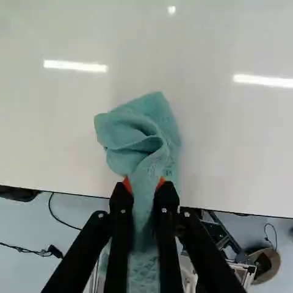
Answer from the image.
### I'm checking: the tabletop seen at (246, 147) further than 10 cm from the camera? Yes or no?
yes

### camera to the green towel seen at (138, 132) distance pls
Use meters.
The camera is 0.170 m from the green towel seen at (138, 132).

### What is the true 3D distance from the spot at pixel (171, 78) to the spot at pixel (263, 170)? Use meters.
Around 0.217 m, point to point.

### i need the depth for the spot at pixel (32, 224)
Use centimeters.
112.3 cm, roughly.

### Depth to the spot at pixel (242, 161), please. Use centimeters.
24.8 cm or so.

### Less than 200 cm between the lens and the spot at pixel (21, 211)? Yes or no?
yes

